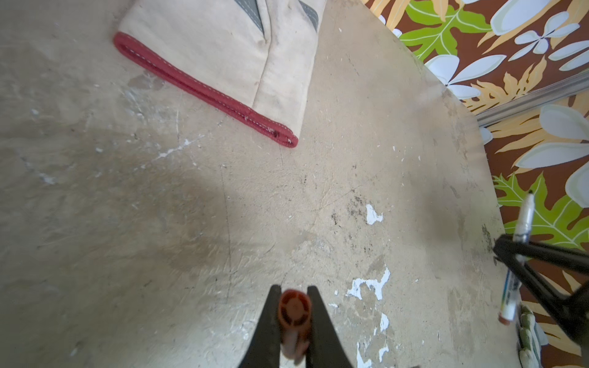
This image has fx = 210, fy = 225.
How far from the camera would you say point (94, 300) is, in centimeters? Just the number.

9.6

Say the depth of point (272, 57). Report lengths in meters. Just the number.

0.174

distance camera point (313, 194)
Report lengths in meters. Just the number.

0.185

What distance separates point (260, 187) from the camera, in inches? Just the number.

6.2

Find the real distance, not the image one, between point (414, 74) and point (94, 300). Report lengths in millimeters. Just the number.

505

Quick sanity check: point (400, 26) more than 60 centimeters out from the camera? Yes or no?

No

